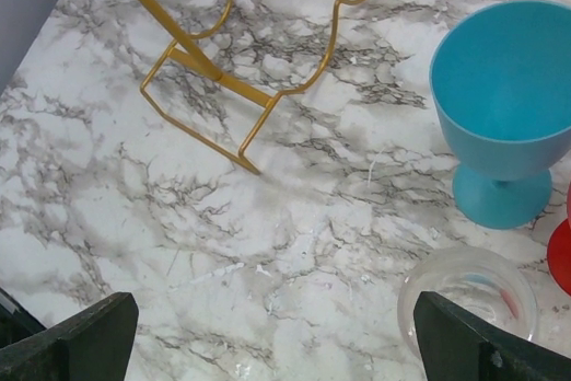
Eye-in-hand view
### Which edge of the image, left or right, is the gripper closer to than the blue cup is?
left

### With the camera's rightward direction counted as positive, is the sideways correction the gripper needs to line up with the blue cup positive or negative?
positive

